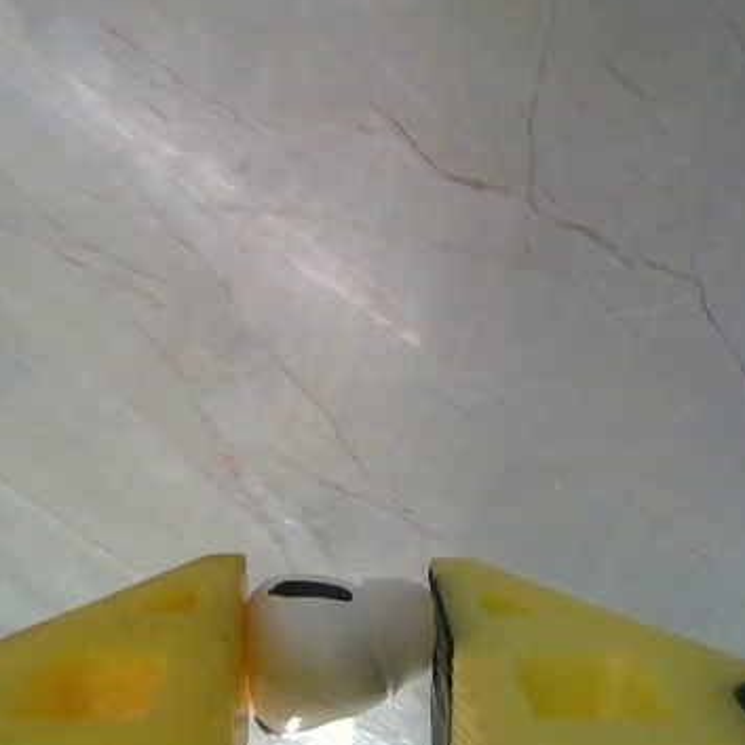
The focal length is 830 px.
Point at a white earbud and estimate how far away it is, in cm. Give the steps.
Position in the image: (332, 644)
Opposite edges: (339, 581), (339, 718)
Span in pixels = 718 - 581 = 137 px
Physical span: about 1.3 cm
Depth = focal length * physical span / span in pixels = 830 * 1.3 / 137 = 7.9 cm
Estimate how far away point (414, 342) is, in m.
0.174
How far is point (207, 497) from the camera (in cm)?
20.7
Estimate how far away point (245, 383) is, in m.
0.188
